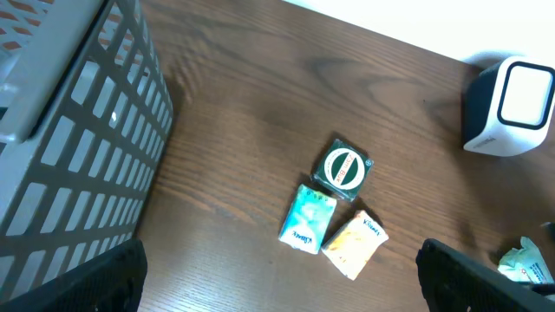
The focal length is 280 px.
**Question:** How far do the arm's fingertips sit from the basket at pixel [88, 107]?
**Answer:** About 0.146 meters

**Question:** What is the projected distance from the fingertips to the white barcode scanner at pixel [507, 108] along the approach direction?
**Answer:** About 0.293 meters

**Question:** What is the distance between the camera and the mint packet at pixel [313, 206]?
**Answer:** About 0.355 meters

**Question:** can u tell if the mint packet at pixel [313, 206] is left or right of gripper
**Answer:** Right

**Question:** How far laterally do the gripper fingers have to travel to be aligned with the white barcode scanner at pixel [507, 108]?
**Answer:** 0.305 meters right

